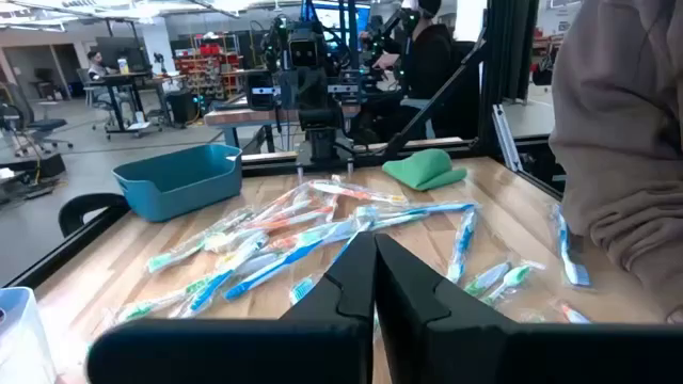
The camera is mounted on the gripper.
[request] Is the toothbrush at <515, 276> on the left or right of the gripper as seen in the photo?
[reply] right
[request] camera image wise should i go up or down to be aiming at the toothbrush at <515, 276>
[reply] down
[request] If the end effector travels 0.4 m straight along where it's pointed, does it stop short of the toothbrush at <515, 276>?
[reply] no
